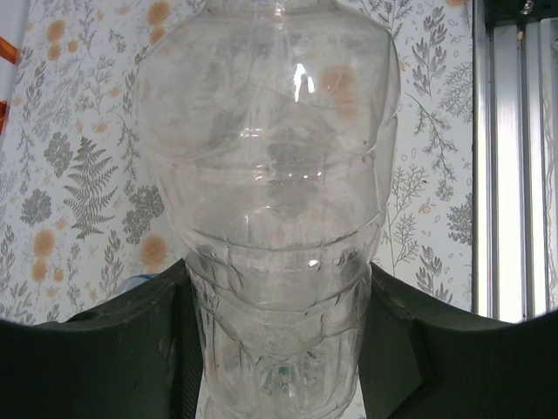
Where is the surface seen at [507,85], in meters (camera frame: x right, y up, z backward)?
(0.249, 0.134, -0.362)

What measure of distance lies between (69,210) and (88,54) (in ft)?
0.833

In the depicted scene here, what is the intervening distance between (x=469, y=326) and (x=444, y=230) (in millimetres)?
326

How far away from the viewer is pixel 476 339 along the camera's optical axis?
4.4 centimetres

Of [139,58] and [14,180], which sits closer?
[139,58]

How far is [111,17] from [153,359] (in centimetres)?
62.4

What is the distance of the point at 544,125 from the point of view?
0.346 metres

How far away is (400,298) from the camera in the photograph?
8.7 centimetres

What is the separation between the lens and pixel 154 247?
1.489ft

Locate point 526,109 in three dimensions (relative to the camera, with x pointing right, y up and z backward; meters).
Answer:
(0.262, 0.105, -0.354)

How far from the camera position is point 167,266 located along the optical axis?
44.4 centimetres

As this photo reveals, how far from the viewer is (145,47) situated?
0.512 m

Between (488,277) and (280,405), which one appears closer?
(280,405)

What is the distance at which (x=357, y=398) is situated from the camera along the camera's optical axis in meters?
0.358

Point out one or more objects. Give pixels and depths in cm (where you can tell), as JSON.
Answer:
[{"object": "plain clear bottle", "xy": [270, 166]}, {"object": "aluminium rail", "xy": [514, 157], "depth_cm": 35.0}]

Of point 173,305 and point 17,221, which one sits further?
point 17,221

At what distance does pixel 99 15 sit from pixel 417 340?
672 millimetres

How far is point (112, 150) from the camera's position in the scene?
0.499m
